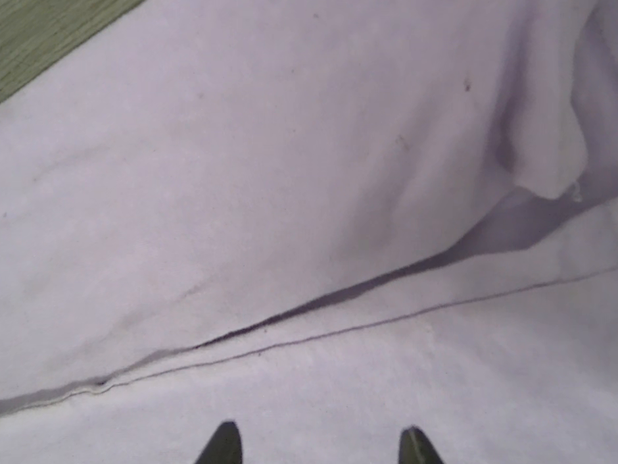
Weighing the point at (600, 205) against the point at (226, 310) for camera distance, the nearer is the point at (600, 205).
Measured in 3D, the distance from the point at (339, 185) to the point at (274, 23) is 6 centimeters.
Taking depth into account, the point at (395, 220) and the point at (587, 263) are 5 centimeters apart.
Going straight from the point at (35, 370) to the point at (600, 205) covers 22 centimeters.
